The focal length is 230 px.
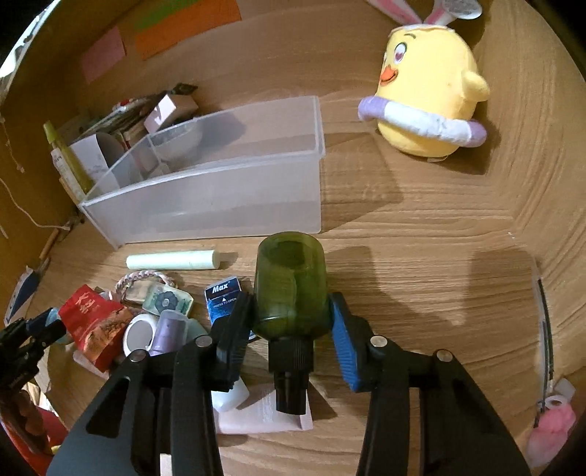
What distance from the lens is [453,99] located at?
0.14 m

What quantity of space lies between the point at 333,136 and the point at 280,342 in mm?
298

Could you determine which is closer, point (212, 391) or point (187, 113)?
point (212, 391)

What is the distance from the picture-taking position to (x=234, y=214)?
0.17m

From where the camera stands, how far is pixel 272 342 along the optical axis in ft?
0.32

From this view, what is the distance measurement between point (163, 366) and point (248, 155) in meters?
0.28

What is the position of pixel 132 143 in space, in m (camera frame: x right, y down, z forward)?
(-0.265, -0.168, 0.288)

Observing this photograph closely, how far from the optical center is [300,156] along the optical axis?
0.425 ft

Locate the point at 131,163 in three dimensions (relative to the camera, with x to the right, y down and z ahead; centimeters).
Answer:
(-21.7, -10.9, 24.1)

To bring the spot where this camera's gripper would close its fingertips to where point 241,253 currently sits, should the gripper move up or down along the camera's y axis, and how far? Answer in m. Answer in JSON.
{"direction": "up", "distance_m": 0.027}

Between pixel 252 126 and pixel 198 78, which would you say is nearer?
pixel 252 126

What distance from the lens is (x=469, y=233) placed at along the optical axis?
155mm

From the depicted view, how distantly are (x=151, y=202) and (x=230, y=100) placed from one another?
0.871 ft

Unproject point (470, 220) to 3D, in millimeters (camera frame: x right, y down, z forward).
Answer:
(173, -21, 164)

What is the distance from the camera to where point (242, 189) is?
15.3 centimetres

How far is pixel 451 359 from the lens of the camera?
5.9cm

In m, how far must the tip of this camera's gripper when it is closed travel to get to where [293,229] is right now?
0.07

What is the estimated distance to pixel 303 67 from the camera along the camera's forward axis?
27.3 cm

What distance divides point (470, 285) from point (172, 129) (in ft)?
1.26

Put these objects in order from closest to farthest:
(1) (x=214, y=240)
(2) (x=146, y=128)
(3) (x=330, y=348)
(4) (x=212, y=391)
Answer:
(4) (x=212, y=391), (3) (x=330, y=348), (1) (x=214, y=240), (2) (x=146, y=128)

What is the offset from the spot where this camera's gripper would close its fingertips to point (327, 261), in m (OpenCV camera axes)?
(0.028, -0.022, 0.037)

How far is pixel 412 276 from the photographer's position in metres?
0.14

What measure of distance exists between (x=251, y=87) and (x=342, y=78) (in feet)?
0.49

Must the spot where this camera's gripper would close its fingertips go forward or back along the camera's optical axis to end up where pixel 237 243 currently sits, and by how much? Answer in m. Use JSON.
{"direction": "forward", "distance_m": 0.065}

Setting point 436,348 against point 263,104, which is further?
point 263,104

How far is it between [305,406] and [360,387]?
0.04 metres

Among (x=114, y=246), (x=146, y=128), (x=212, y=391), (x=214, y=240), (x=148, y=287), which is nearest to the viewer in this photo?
(x=212, y=391)
